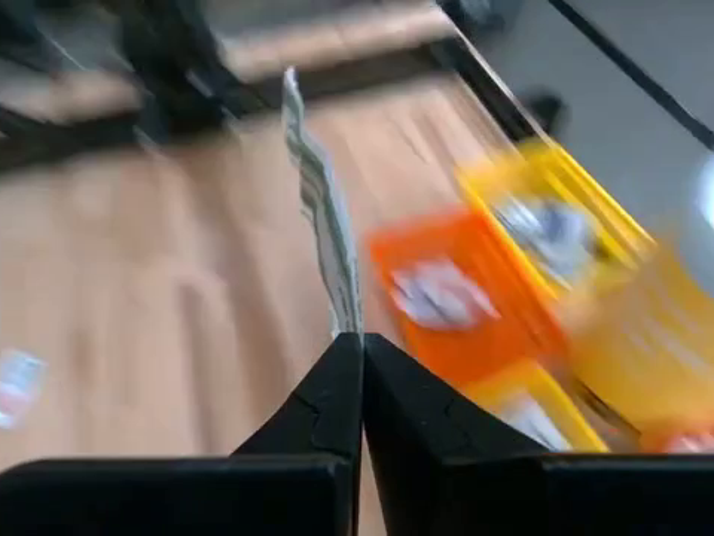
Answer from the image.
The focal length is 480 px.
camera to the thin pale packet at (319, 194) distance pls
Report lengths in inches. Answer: 5.6 inches.
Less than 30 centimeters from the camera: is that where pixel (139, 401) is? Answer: No.
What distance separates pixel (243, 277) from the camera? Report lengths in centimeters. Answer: 48.1 centimeters.
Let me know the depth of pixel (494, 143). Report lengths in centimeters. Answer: 58.9 centimeters.
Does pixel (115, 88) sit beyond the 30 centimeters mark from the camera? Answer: Yes.
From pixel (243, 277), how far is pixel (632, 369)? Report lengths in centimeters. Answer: 33.8 centimeters.
